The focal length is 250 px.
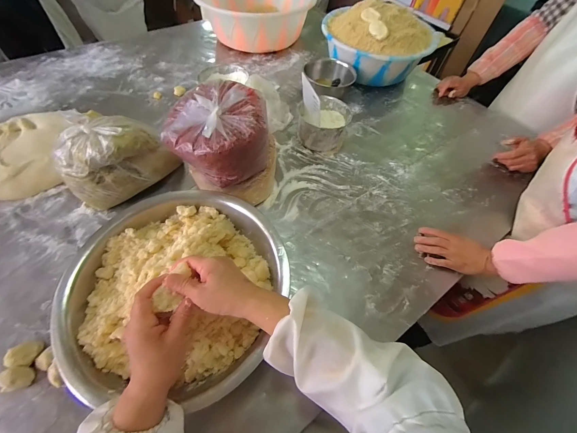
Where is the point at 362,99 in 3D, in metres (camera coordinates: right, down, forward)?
(0.268, -0.424, 0.904)

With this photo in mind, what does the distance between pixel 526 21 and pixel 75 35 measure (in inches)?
84.43

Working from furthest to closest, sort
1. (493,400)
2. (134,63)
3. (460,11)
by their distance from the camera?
(460,11), (493,400), (134,63)

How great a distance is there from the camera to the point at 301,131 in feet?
2.379

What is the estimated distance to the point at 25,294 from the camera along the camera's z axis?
0.502 metres

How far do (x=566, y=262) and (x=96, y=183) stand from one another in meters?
0.906

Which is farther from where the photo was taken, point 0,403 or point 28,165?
point 28,165

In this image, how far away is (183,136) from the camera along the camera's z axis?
1.641 feet

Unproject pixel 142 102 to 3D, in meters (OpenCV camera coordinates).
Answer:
(-0.470, -0.366, 0.804)

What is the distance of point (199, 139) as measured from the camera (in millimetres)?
486

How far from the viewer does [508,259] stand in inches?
19.44

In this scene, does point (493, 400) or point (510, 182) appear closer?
point (510, 182)

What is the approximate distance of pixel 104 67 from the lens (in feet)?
3.004

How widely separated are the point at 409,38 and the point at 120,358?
1.135 meters

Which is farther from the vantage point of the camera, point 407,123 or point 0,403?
point 407,123

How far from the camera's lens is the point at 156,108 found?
81.0cm

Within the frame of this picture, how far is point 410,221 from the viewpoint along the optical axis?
0.628m

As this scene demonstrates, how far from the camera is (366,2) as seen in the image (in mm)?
862

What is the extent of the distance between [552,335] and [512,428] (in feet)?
1.423

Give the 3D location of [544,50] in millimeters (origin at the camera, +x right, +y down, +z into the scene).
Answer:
(867, -560, 845)

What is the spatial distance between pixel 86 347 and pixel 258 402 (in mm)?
281

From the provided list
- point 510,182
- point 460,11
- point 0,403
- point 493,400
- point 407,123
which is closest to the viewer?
point 0,403

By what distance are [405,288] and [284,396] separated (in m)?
0.316
